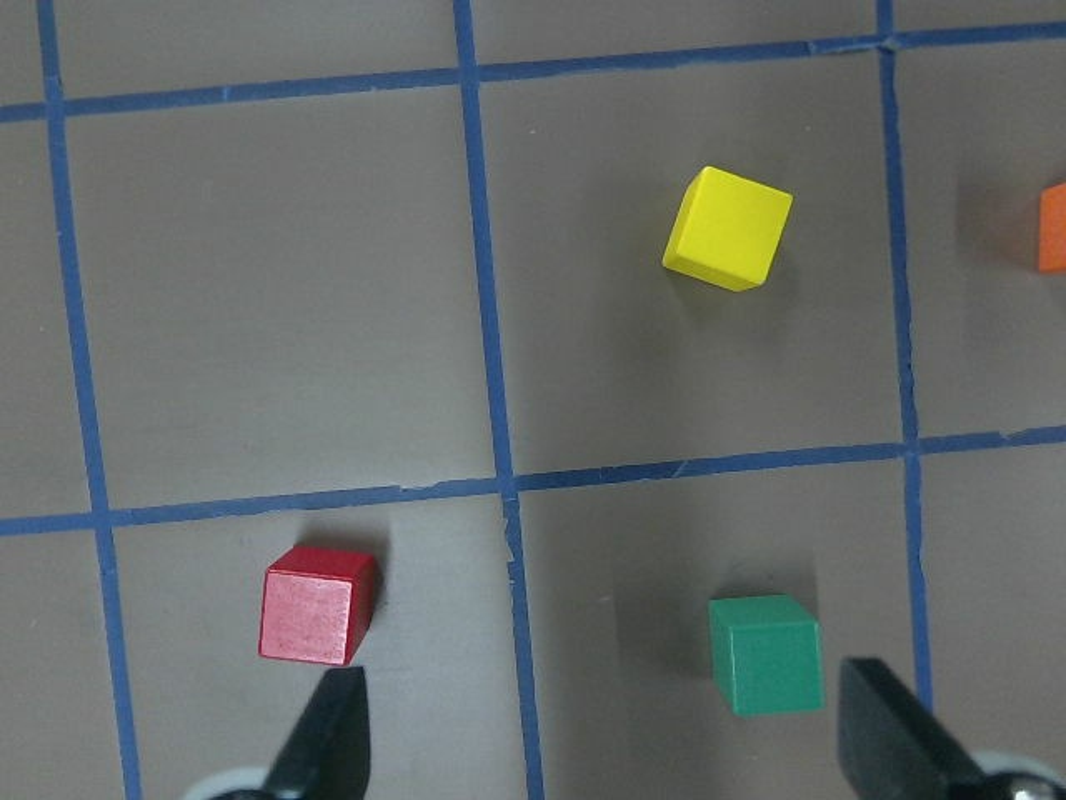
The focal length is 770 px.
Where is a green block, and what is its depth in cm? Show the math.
Position in the image: (763, 637)
Edges: (762, 598), (771, 712)
Size in pixels = sqrt((771 - 762)^2 + (712 - 598)^2) = 114 px
Real size ≈ 6.2 cm
Distance = focal length * real size / size in pixels = 770 * 6.2 / 114 = 41.9 cm
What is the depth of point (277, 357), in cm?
44.9
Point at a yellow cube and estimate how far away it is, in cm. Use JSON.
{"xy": [730, 217], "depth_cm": 40.0}
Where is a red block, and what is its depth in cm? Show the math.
Position in the image: (317, 590)
Edges: (311, 660), (323, 549)
Size in pixels = sqrt((323 - 311)^2 + (660 - 549)^2) = 112 px
Real size ≈ 6.2 cm
Distance = focal length * real size / size in pixels = 770 * 6.2 / 112 = 42.6 cm
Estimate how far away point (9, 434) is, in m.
0.448
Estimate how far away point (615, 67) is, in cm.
44.4
